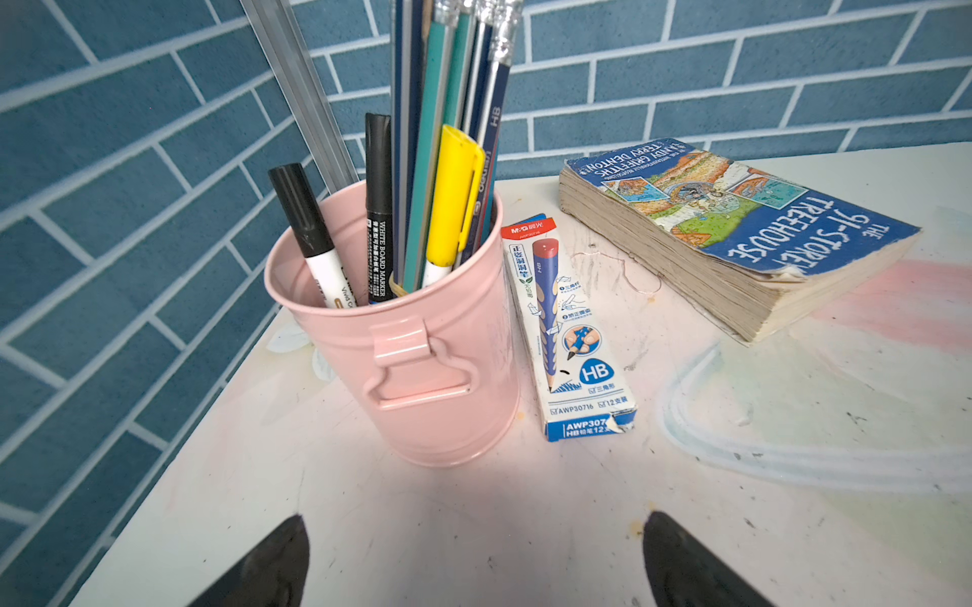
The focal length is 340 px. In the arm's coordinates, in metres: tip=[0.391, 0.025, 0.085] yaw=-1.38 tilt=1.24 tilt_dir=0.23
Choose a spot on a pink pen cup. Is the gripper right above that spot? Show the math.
Pink pen cup: pixel (420, 352)
Where the gripper would land: (499, 578)
Gap right in the picture: about -0.016 m
Gap up in the picture: about 0.043 m
Picture right, in the arm's axes = (cos(yaw), sin(yaw)) = (cos(-1.38), sin(-1.38)) = (0.190, -0.982)
Picture up, in the arm's axes = (-sin(yaw), cos(yaw)) = (0.982, 0.190)
Move = gap right * picture right + gap up * picture up = -0.016 * (0.190, -0.982) + 0.043 * (0.982, 0.190) = (0.039, 0.024) m
Target = tip + move = (0.391, 0.025) + (0.039, 0.024) = (0.430, 0.049) m
Length of the move = sqrt(0.039^2 + 0.024^2) = 0.046 m
Lined up (within 0.02 m)? 0.046 >= 0.02, so no
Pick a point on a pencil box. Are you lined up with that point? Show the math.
Pencil box: pixel (585, 397)
Where the gripper would land: (499, 578)
Gap right in the picture: about 0.053 m
Gap up in the picture: about 0.072 m
Picture right, in the arm's axes = (cos(yaw), sin(yaw)) = (cos(-1.38), sin(-1.38)) = (0.190, -0.982)
Picture up, in the arm's axes = (-sin(yaw), cos(yaw)) = (0.982, 0.190)
Move = gap right * picture right + gap up * picture up = 0.053 * (0.190, -0.982) + 0.072 * (0.982, 0.190) = (0.081, -0.038) m
Target = tip + move = (0.391, 0.025) + (0.081, -0.038) = (0.472, -0.013) m
Length of the move = sqrt(0.081^2 + (-0.038)^2) = 0.089 m
Lined up (within 0.02 m)? 0.089 >= 0.02, so no
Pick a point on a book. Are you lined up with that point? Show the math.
Book: pixel (757, 245)
Where the gripper would land: (499, 578)
Gap right in the picture: about 0.172 m
Gap up in the picture: about 0.148 m
Picture right, in the arm's axes = (cos(yaw), sin(yaw)) = (cos(-1.38), sin(-1.38)) = (0.190, -0.982)
Picture up, in the arm's axes = (-sin(yaw), cos(yaw)) = (0.982, 0.190)
Move = gap right * picture right + gap up * picture up = 0.172 * (0.190, -0.982) + 0.148 * (0.982, 0.190) = (0.178, -0.141) m
Target = tip + move = (0.391, 0.025) + (0.178, -0.141) = (0.569, -0.116) m
Length of the move = sqrt(0.178^2 + (-0.141)^2) = 0.227 m
Lined up (within 0.02 m)? 0.227 >= 0.02, so no
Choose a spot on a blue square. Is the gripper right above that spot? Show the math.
Blue square: pixel (106, 209)
Where the gripper would land: (499, 578)
Gap right in the picture: about -0.255 m
Gap up in the picture: about 0.191 m
Picture right, in the arm's axes = (cos(yaw), sin(yaw)) = (cos(-1.38), sin(-1.38)) = (0.190, -0.982)
Picture up, in the arm's axes = (-sin(yaw), cos(yaw)) = (0.982, 0.190)
Move = gap right * picture right + gap up * picture up = -0.255 * (0.190, -0.982) + 0.191 * (0.982, 0.190) = (0.139, 0.287) m
Target = tip + move = (0.391, 0.025) + (0.139, 0.287) = (0.530, 0.312) m
Length of the move = sqrt(0.139^2 + 0.287^2) = 0.319 m
Lined up (within 0.02 m)? 0.319 >= 0.02, so no
